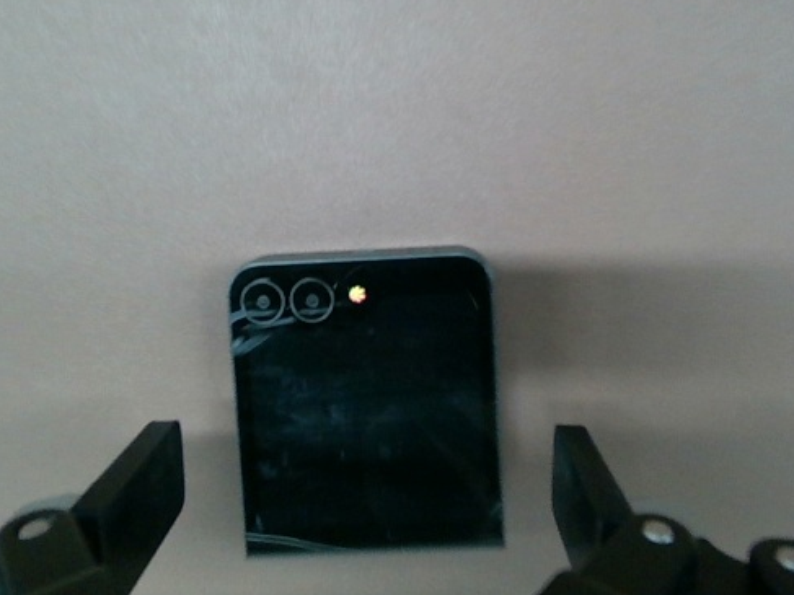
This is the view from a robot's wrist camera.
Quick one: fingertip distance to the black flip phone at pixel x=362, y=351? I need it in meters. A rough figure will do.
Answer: About 0.02 m.
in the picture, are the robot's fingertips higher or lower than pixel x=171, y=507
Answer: Higher.
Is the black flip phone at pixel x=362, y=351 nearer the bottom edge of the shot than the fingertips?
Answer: No.
